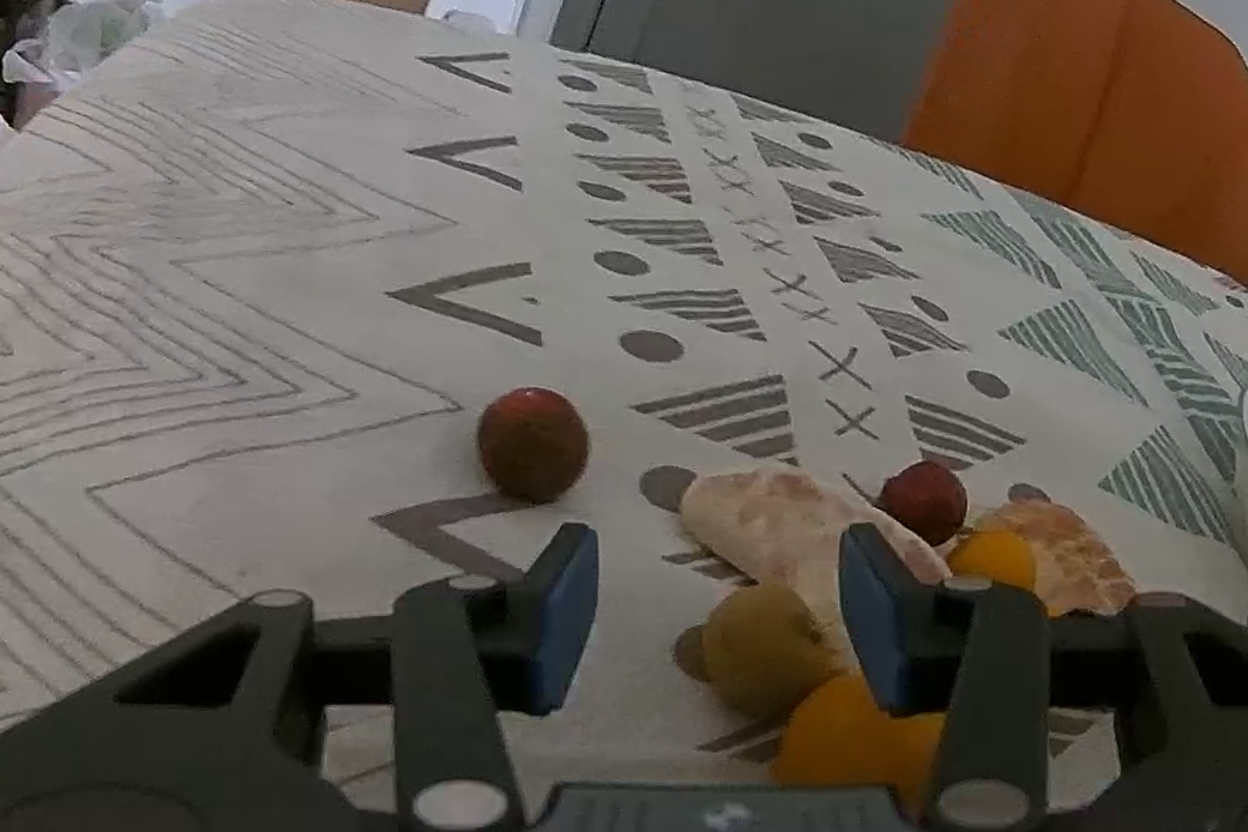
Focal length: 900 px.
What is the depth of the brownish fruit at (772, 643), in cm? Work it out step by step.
Physical size ≈ 2.6 cm
Endpoints: (714, 691), (811, 612)
Apparent size = sqrt((811 - 714)^2 + (691 - 612)^2) = 125 px
Distance from the camera = focal length * physical size / apparent size = 900 * 2.6 / 125 = 18.7 cm
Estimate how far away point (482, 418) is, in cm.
19.5
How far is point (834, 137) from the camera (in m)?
0.465
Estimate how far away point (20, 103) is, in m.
1.134
